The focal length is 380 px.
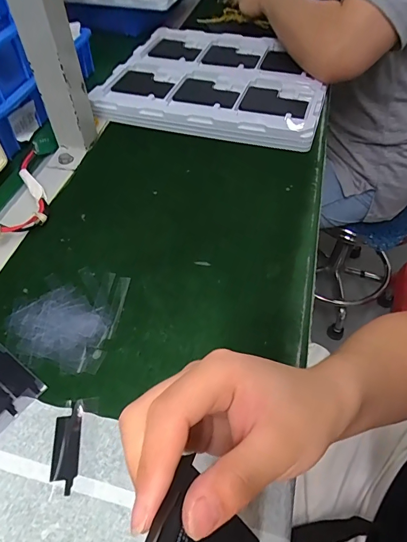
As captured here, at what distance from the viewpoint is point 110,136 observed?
0.526 m

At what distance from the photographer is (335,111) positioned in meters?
0.691

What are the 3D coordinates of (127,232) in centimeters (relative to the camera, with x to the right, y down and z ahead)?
(-8.0, -4.0, 40.5)

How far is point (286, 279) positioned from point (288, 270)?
12 mm

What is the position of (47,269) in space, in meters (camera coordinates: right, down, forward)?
(-0.154, -0.001, 0.378)

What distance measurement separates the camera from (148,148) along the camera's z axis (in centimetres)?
50.2

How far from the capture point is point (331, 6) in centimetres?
49.7

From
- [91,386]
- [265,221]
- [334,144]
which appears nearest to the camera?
[91,386]

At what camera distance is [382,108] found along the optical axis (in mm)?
665

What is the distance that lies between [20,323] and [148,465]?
24.6 cm

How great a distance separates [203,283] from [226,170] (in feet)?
0.582

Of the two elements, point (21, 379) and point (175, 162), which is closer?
point (21, 379)

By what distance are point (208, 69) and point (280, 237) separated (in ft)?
1.081

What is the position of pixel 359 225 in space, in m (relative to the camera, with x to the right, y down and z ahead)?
(0.337, -0.097, 0.825)

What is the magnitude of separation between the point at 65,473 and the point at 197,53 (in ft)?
2.012

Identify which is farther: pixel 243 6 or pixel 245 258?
pixel 243 6

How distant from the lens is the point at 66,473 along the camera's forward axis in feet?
0.867

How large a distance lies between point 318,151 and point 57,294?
0.348m

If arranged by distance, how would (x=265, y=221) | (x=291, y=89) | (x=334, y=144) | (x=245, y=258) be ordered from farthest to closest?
(x=334, y=144) > (x=291, y=89) > (x=265, y=221) > (x=245, y=258)

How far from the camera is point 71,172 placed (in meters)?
0.468

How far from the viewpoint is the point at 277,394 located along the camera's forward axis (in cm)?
17.4

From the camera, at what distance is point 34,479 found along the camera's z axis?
26.3cm

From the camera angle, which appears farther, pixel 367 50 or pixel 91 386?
pixel 367 50
